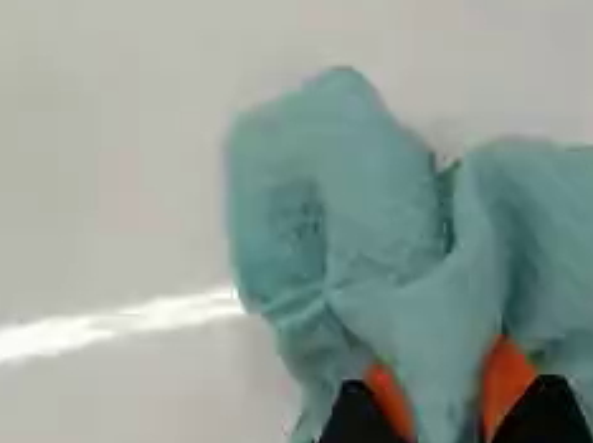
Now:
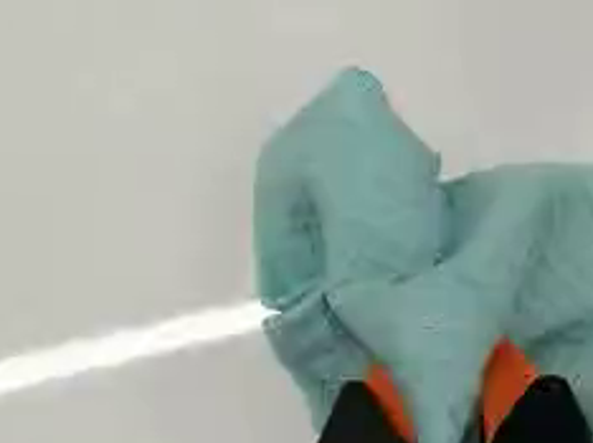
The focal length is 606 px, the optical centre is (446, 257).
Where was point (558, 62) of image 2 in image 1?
out of view
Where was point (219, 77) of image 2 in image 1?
[216, 182]
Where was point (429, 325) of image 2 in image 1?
moved
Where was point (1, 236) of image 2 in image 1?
out of view
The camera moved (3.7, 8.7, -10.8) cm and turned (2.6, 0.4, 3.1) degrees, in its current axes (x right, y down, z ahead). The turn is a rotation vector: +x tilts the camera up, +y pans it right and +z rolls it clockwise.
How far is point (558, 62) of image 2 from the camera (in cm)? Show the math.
Match in image 1: out of view, so can't triangulate
Estimated depth ≈ 33.7 cm
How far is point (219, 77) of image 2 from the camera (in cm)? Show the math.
Match in image 1: (216, 182)
Lens distortion: small
Without the rotation = (216, 182) rotated by (-2.6, -0.4, -3.1) degrees = (209, 222)
Parallax in y = 222 − 77 = 145 px
Pixels from centre = 222 − 257 = -35 px
Depth = (focal length × move down − pixels from centre × move ahead) / parallax = (606 × 8.7 − (-35) × (-10.8)) / 145 = (5272.2 − 378) / 145 = 4894.2 / 145 = 33.8 cm
